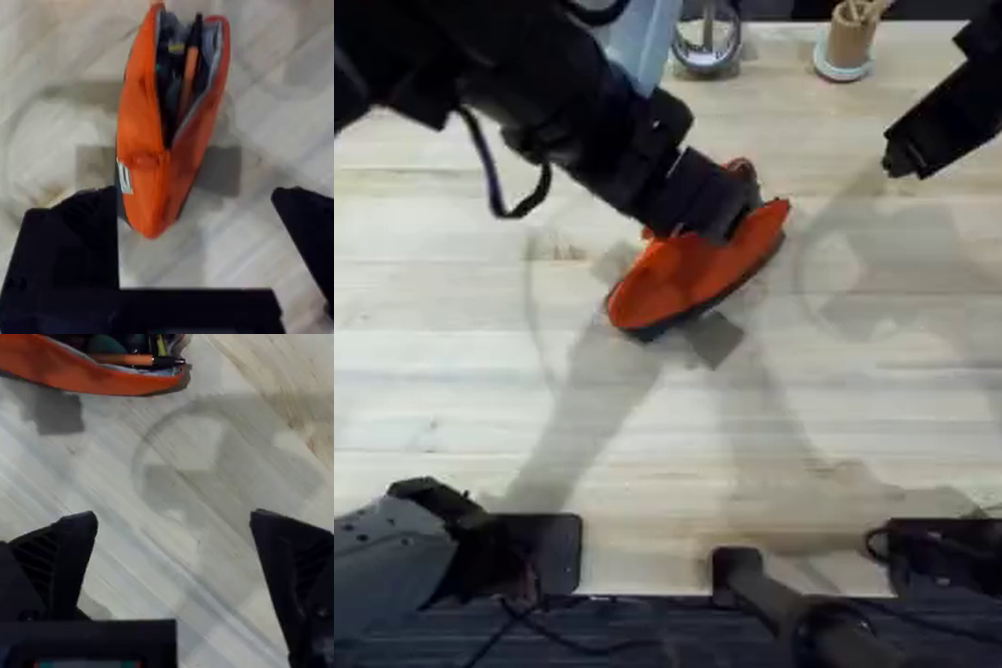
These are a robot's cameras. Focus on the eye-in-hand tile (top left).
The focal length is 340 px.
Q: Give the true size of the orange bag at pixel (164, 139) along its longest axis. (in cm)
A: 22.5 centimetres
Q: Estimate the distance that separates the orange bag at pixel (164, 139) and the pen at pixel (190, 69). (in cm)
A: 8.8 centimetres
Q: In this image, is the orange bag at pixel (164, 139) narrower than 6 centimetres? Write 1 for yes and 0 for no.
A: 0
